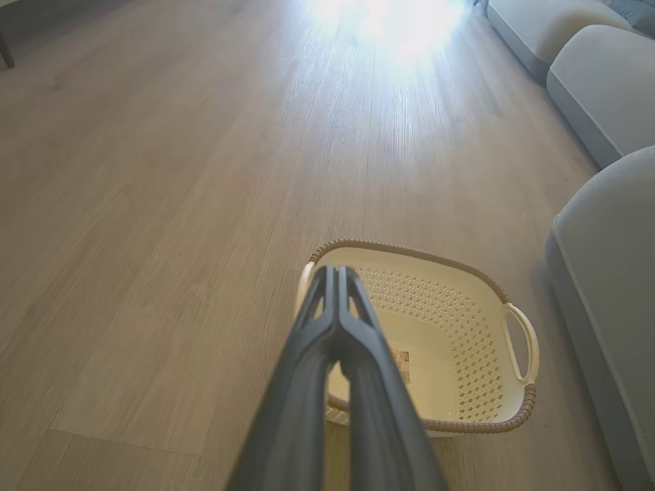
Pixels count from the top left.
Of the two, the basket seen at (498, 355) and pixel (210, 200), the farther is pixel (210, 200).
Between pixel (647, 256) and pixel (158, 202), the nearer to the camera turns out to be pixel (647, 256).
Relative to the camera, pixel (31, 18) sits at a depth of 104.6 centimetres.
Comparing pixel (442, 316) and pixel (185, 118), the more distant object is pixel (185, 118).
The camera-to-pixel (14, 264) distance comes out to 54.2 centimetres.
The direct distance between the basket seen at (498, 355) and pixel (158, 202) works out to 65.1 centimetres.
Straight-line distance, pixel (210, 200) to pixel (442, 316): 49.9 centimetres.
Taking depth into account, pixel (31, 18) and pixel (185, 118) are 74.1 centimetres apart.
